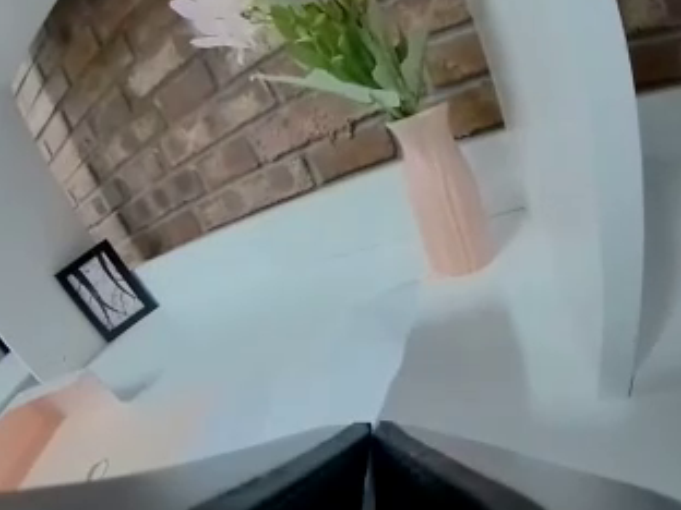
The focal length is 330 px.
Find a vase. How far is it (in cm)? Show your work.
Position in the image: (446, 188)
Opposite edges: (409, 201), (476, 182)
Size in pixels = sqrt((476 - 409)^2 + (201 - 182)^2) = 70 px
Physical size ≈ 5.1 cm
Depth = focal length * physical size / size in pixels = 330 * 5.1 / 70 = 24.0 cm
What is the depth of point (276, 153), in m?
0.420
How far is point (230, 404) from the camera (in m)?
0.235
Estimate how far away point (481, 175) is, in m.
0.301
